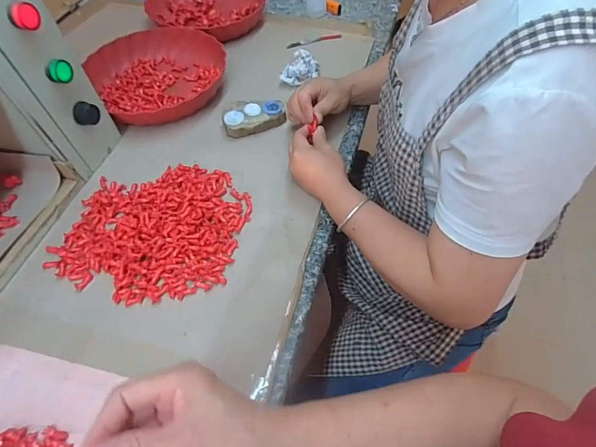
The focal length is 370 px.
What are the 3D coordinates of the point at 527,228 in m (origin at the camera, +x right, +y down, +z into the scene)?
(0.205, 0.005, 0.313)

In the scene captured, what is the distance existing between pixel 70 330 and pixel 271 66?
0.55 metres

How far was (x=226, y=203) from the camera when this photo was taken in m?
0.53

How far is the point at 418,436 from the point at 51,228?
0.52 m

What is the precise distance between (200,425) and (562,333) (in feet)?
5.70

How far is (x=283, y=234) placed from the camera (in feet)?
1.64

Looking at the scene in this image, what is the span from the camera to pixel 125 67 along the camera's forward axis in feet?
2.44

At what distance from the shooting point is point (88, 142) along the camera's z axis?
57.6cm

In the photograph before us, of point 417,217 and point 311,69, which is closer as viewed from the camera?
point 417,217

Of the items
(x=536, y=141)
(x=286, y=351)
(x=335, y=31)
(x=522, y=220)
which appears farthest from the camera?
(x=335, y=31)

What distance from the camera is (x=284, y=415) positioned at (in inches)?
10.42

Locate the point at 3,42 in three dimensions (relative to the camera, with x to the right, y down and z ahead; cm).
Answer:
(-31.8, -19.7, 43.9)

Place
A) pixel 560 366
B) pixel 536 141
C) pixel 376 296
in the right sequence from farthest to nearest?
pixel 560 366, pixel 376 296, pixel 536 141

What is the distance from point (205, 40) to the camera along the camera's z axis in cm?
73.4

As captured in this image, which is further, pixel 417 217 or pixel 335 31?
pixel 335 31

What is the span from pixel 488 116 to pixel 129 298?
16.97 inches

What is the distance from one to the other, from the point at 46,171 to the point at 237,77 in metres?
0.35

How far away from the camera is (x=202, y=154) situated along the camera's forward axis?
61.1 centimetres

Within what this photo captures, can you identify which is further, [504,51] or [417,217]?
[417,217]

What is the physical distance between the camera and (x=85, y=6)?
3.097ft

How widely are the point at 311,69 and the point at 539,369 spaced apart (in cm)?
163.9

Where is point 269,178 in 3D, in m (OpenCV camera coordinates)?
(-0.041, -0.068, 0.561)

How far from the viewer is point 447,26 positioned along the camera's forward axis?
34.5 centimetres
